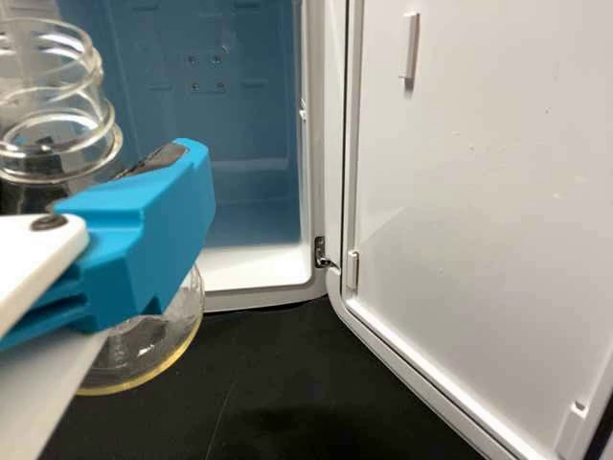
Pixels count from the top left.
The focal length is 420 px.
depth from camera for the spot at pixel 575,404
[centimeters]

20.7 cm

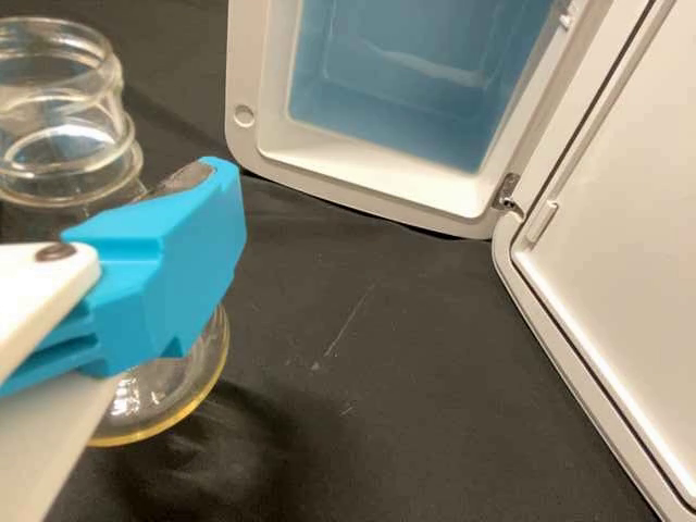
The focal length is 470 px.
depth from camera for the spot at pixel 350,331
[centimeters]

33.1 cm

